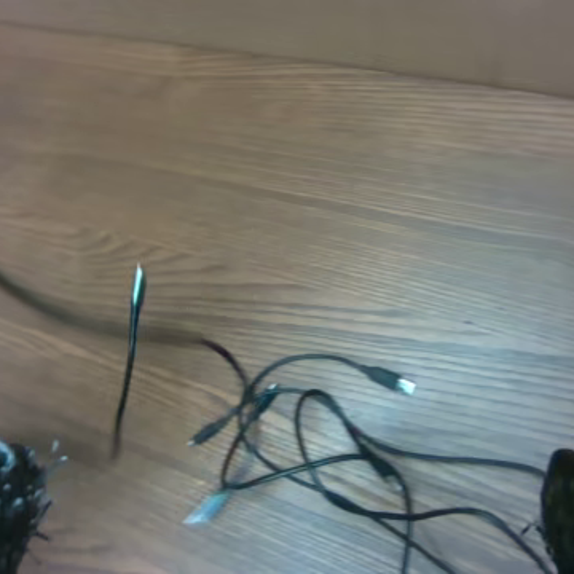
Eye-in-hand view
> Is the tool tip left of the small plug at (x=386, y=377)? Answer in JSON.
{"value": true}
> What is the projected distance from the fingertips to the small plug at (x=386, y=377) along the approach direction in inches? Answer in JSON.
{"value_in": 12.6}
